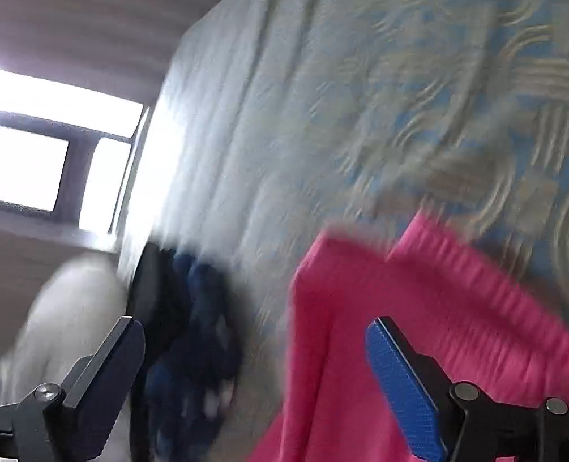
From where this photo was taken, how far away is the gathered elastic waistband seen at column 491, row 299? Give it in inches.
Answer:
4.7 inches
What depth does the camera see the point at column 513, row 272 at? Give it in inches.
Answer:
5.0 inches
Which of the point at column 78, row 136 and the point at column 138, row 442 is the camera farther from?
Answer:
the point at column 78, row 136
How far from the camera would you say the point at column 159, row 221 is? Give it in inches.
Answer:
28.3 inches
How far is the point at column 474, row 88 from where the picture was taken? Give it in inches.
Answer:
6.0 inches
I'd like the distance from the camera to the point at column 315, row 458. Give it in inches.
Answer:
7.3 inches
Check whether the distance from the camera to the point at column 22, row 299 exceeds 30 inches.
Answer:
yes
